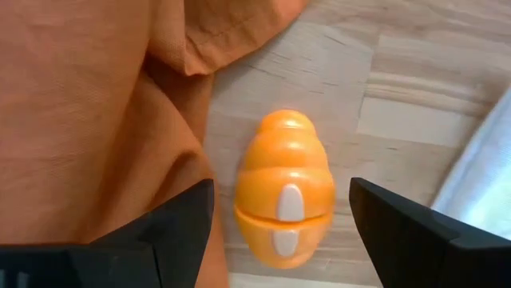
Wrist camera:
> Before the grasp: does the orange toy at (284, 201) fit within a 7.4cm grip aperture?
yep
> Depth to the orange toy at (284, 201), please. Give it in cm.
9.5
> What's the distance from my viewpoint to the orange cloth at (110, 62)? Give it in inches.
2.5
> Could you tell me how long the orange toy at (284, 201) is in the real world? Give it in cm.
6.5
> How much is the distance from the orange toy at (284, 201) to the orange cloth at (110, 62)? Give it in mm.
69
